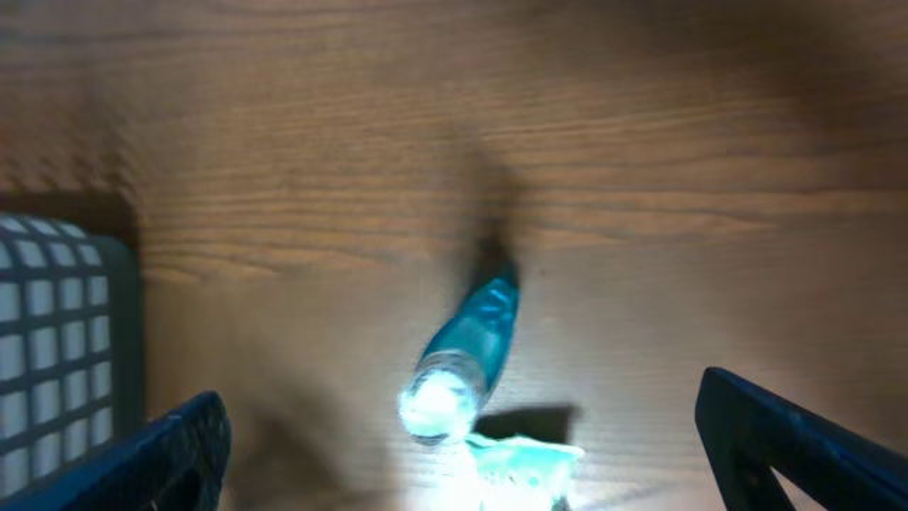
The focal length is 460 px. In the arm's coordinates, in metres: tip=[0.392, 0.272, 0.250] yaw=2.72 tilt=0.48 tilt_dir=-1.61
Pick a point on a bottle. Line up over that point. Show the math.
Bottle: at (446, 392)
Spot straight below the gripper: (511, 313)
Gap right in the image ≈ -0.019 m
Gap up in the image ≈ -0.021 m
Image right, in the arm's axes = (cos(yaw), sin(yaw)) = (cos(2.72), sin(2.72)) = (-0.912, 0.409)
Image up, in the arm's axes = (-sin(yaw), cos(yaw)) = (-0.409, -0.912)
Move = gap right * image right + gap up * image up = -0.019 * (-0.912, 0.409) + (-0.021) * (-0.409, -0.912) = (0.026, 0.011) m
Goal = tip + move = (0.392, 0.272) + (0.026, 0.011) = (0.418, 0.283) m
Length of the move = sqrt(0.026^2 + 0.011^2) = 0.028 m
Lined up to begin with (within 0.02 m)? 0.028 >= 0.02, so no
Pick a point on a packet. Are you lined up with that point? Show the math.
Packet: at (525, 467)
Spot straight below the gripper: (511, 313)
Gap right in the image ≈ 0.009 m
Gap up in the image ≈ -0.113 m
Image right, in the arm's axes = (cos(yaw), sin(yaw)) = (cos(2.72), sin(2.72)) = (-0.912, 0.409)
Image up, in the arm's axes = (-sin(yaw), cos(yaw)) = (-0.409, -0.912)
Move = gap right * image right + gap up * image up = 0.009 * (-0.912, 0.409) + (-0.113) * (-0.409, -0.912) = (0.038, 0.107) m
Goal = tip + move = (0.392, 0.272) + (0.038, 0.107) = (0.430, 0.379) m
Length of the move = sqrt(0.038^2 + 0.107^2) = 0.114 m
Lined up (within 0.02 m)? 0.114 >= 0.02, so no
